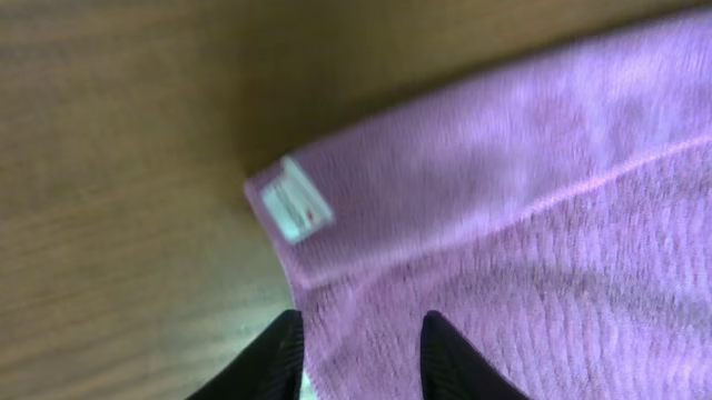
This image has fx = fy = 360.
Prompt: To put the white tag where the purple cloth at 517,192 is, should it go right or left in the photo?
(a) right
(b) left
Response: (a) right

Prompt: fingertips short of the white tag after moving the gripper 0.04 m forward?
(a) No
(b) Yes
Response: (b) Yes

